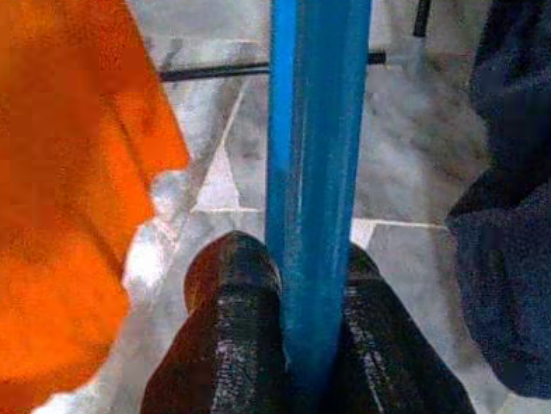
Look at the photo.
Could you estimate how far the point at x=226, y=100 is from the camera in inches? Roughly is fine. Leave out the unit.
34
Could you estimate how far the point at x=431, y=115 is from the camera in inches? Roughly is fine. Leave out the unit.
34
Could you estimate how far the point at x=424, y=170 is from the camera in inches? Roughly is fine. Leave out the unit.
32
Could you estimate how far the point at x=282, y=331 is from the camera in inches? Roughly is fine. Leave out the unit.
3
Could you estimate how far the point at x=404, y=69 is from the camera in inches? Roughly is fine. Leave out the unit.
35
